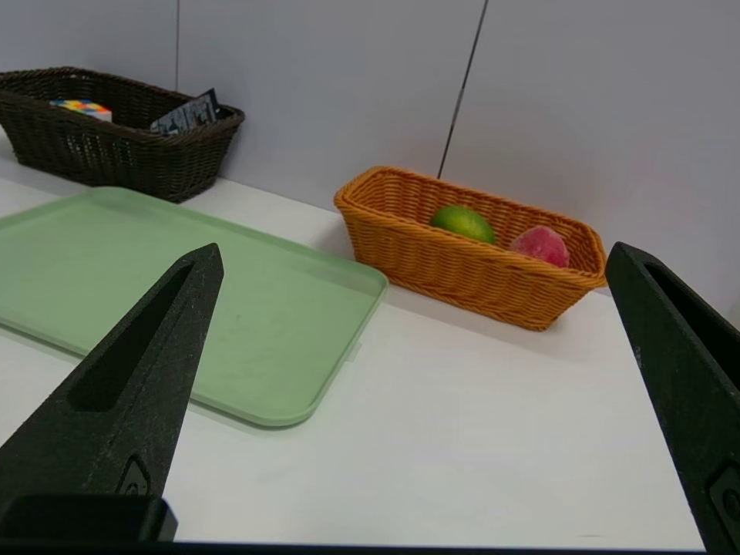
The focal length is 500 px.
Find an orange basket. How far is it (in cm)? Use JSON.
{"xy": [466, 272], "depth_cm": 51.5}
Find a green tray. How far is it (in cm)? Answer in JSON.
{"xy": [48, 268], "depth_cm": 45.3}
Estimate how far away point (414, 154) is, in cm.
66.0
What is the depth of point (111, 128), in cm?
54.6
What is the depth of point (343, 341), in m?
0.449
